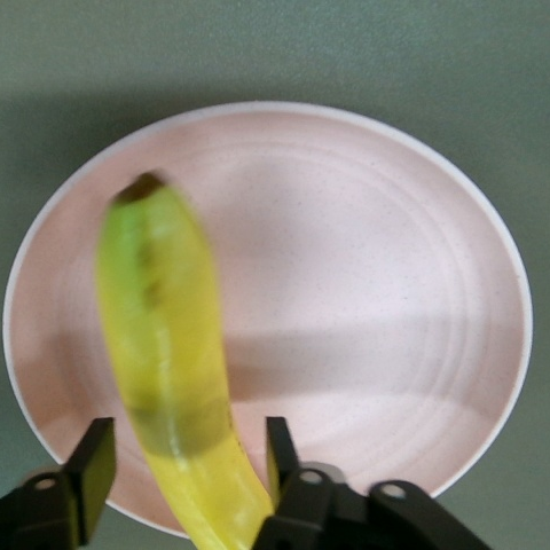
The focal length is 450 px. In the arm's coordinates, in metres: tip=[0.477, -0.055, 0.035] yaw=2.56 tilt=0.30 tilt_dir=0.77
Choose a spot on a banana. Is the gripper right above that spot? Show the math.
Banana: pixel (164, 332)
Where the gripper would land: (189, 438)
Offset right in the picture ≈ -0.003 m
Offset up in the picture ≈ 0.055 m
Picture right, in the arm's axes = (cos(yaw), sin(yaw)) = (cos(2.56), sin(2.56)) = (-0.836, 0.549)
Picture up, in the arm's axes = (-sin(yaw), cos(yaw)) = (-0.549, -0.836)
Move = offset right · picture right + offset up · picture up = -0.003 · (-0.836, 0.549) + 0.055 · (-0.549, -0.836) = (-0.028, -0.048) m
Goal = tip + move = (0.477, -0.055) + (-0.028, -0.048) = (0.449, -0.103) m
Length of the move = √((-0.028)² + (-0.048)²) = 0.056 m
Lined up (within 0.02 m)? 0.056 ≥ 0.02, so no
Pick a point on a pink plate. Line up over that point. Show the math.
Pink plate: pixel (364, 309)
Where the gripper would land: (189, 438)
Offset right in the picture ≈ 0.068 m
Offset up in the picture ≈ 0.036 m
Picture right, in the arm's axes = (cos(yaw), sin(yaw)) = (cos(2.56), sin(2.56)) = (-0.836, 0.549)
Picture up, in the arm's axes = (-sin(yaw), cos(yaw)) = (-0.549, -0.836)
Move = offset right · picture right + offset up · picture up = 0.068 · (-0.836, 0.549) + 0.036 · (-0.549, -0.836) = (-0.077, 0.007) m
Goal = tip + move = (0.477, -0.055) + (-0.077, 0.007) = (0.400, -0.048) m
Length of the move = √((-0.077)² + 0.007²) = 0.077 m
Already lined up (within 0.02 m)? 0.077 ≥ 0.02, so no
